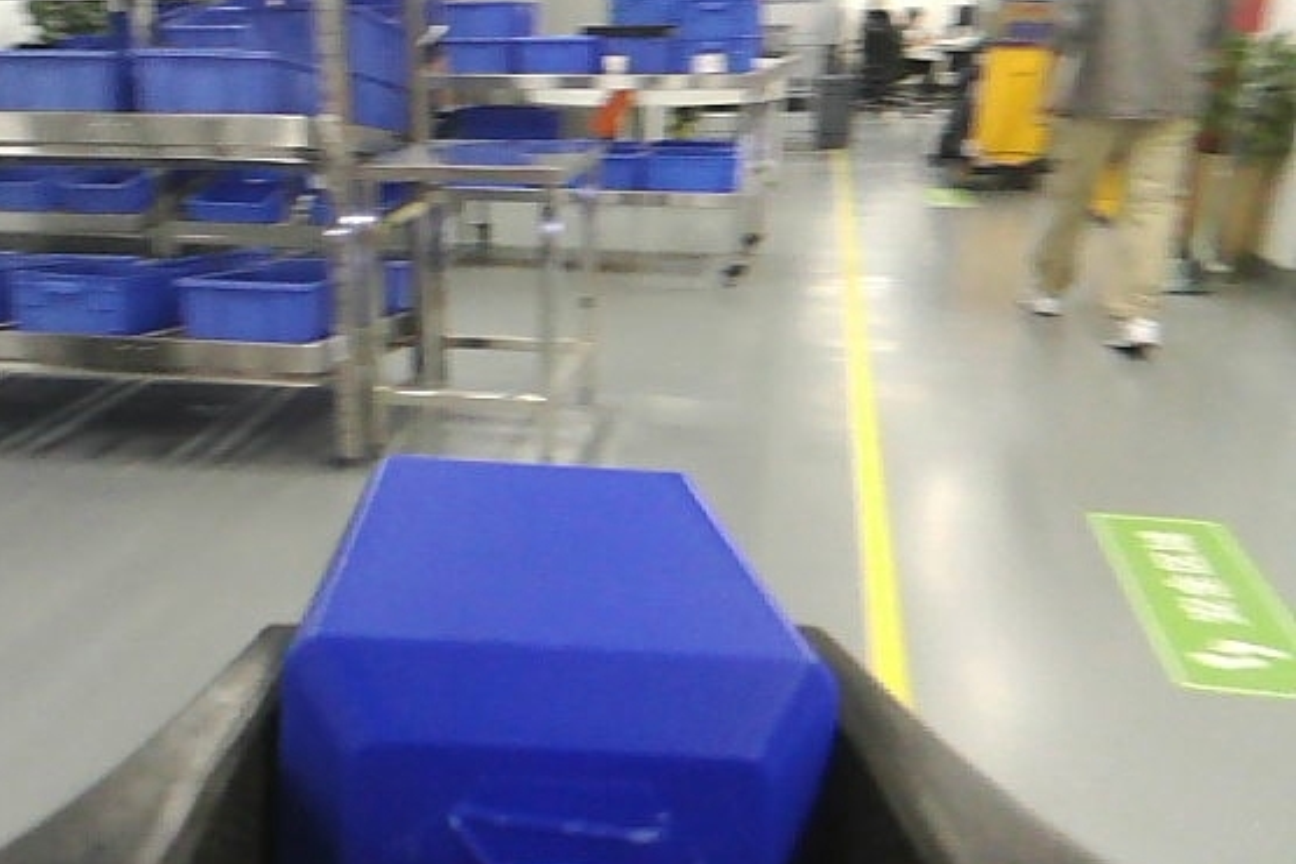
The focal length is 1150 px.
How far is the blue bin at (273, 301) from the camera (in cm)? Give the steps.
True size ≈ 36.8 cm
Opposite edges: (180, 301), (329, 301)
Size in the image = 329 − 180 = 149 px
Depth = focal length × true size ÷ size in the image = 1150 × 36.8 ÷ 149 = 284.0 cm
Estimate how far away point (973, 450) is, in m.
3.032
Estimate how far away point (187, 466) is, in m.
3.018
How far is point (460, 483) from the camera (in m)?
0.156
